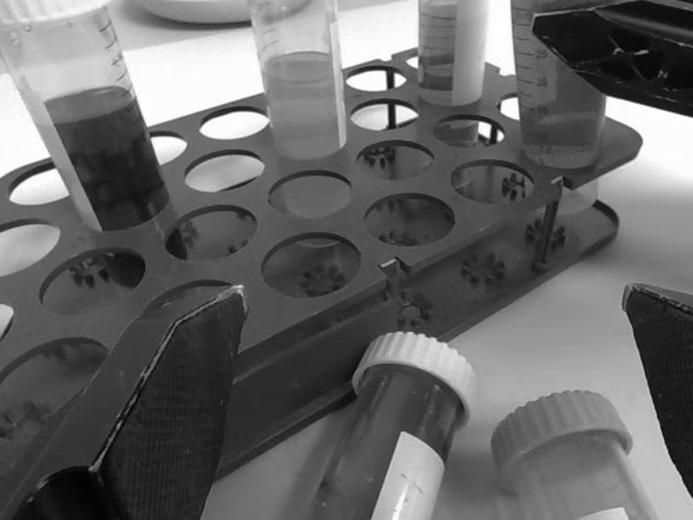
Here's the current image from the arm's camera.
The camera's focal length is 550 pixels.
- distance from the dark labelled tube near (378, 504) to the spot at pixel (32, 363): 0.097 m
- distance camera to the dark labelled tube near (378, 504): 0.122 m
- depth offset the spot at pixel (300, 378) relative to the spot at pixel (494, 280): -0.042 m
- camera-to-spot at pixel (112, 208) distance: 0.176 m
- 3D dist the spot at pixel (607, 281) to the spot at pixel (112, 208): 0.178 m
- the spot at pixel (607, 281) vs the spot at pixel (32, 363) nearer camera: the spot at pixel (32, 363)
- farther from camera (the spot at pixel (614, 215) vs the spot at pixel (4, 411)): the spot at pixel (614, 215)
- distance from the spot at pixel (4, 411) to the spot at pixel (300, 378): 0.073 m
